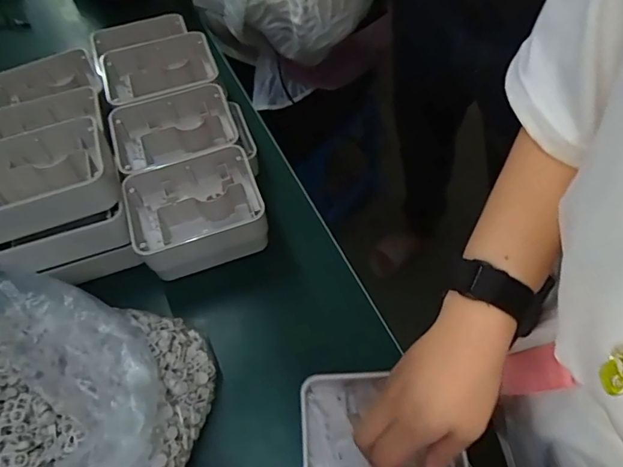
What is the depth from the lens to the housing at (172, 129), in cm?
53.0
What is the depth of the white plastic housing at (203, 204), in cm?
49.2
